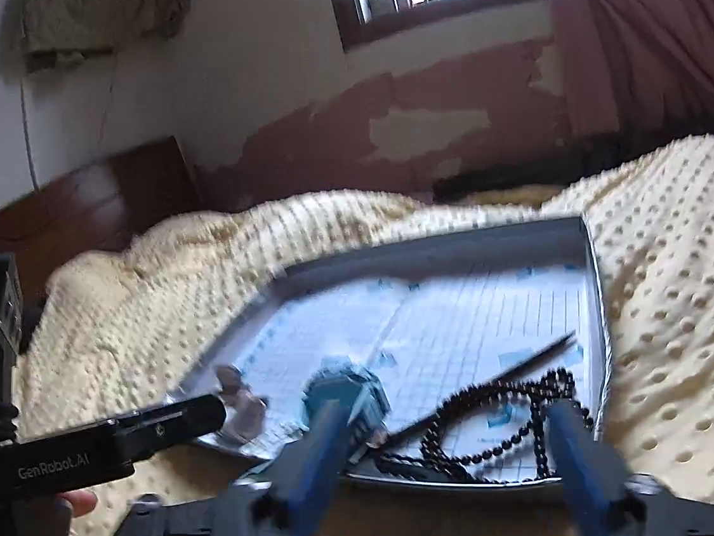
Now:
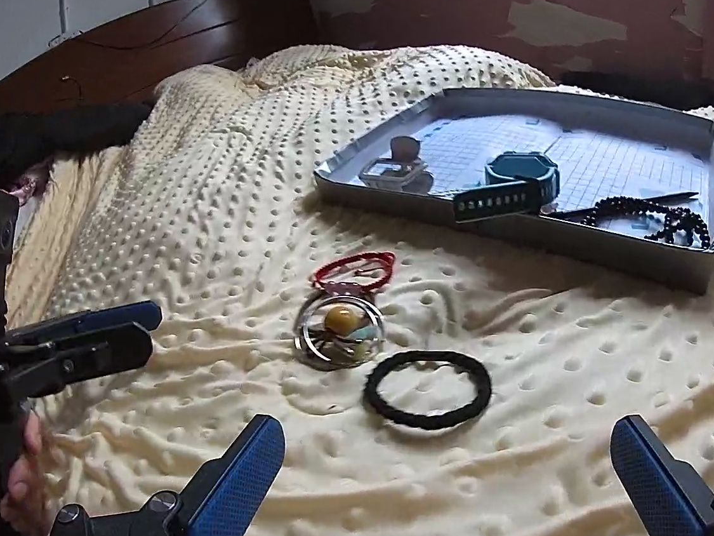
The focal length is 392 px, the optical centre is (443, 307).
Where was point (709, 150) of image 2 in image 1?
[584, 256]
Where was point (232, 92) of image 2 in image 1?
[110, 287]
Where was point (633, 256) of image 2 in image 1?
[478, 497]
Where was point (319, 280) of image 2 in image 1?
out of view
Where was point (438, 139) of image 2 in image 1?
[277, 338]
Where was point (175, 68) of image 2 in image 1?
[65, 256]
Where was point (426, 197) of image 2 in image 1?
[243, 455]
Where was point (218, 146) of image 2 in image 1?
[89, 372]
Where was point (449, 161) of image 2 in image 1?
[284, 372]
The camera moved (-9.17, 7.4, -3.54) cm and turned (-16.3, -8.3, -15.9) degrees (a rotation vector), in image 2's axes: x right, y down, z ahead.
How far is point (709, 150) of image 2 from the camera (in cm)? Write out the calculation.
Same point in image 1: (584, 256)
Lens distortion: too large to triangulate
Estimated depth ≈ 30.5 cm
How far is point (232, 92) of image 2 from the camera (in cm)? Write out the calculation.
Same point in image 1: (110, 287)
Lens distortion: too large to triangulate
Estimated depth ≈ 67.3 cm
